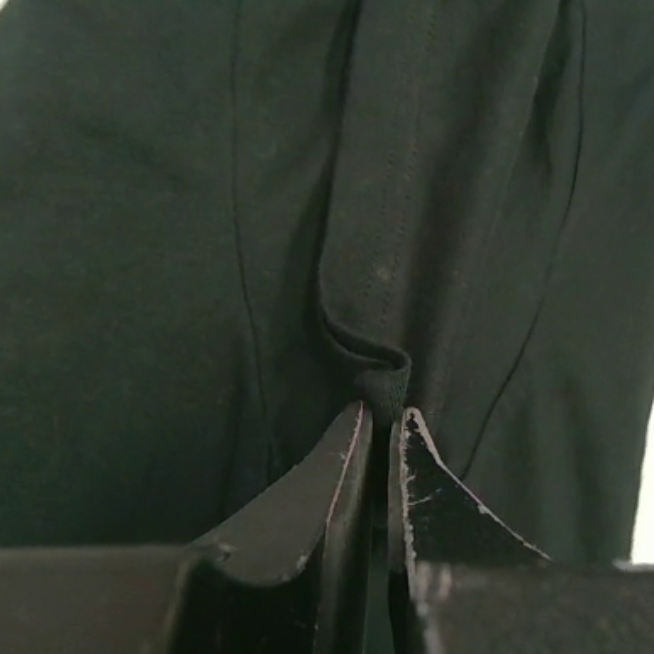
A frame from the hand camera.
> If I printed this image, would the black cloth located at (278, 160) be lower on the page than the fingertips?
No.
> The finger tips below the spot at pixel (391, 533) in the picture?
No.
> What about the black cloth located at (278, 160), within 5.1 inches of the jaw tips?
Yes.
